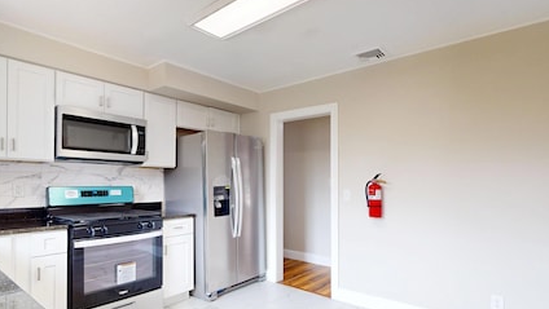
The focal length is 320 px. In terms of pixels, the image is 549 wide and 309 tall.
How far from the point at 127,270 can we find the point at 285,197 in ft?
9.80

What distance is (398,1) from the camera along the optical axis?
2179 millimetres

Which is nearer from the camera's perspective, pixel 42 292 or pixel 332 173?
pixel 42 292

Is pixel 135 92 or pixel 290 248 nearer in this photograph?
pixel 135 92

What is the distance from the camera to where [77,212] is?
9.01 ft

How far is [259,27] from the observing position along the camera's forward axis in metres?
2.48

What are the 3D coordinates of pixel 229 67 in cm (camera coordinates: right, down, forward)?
(-46, -86, 326)

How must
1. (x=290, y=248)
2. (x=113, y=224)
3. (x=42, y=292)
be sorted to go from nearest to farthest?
(x=42, y=292)
(x=113, y=224)
(x=290, y=248)

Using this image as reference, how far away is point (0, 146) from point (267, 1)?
216 centimetres

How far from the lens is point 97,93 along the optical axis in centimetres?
280

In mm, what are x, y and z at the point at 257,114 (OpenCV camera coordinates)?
(-234, -491, 4076)

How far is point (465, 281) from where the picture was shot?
2.53 meters

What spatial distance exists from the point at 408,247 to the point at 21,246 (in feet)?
10.0

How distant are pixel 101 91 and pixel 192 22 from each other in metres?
1.14

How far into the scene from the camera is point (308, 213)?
490cm

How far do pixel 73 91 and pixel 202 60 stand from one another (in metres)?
1.14

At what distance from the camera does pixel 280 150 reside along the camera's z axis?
388 centimetres

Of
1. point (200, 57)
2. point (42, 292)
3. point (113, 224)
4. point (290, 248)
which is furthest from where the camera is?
point (290, 248)

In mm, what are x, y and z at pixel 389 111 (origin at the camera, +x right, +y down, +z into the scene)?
(1060, -381, 3038)

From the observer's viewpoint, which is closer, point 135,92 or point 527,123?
point 527,123

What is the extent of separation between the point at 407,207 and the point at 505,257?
0.78 m

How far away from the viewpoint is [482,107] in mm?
2586

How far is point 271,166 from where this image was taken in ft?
12.7
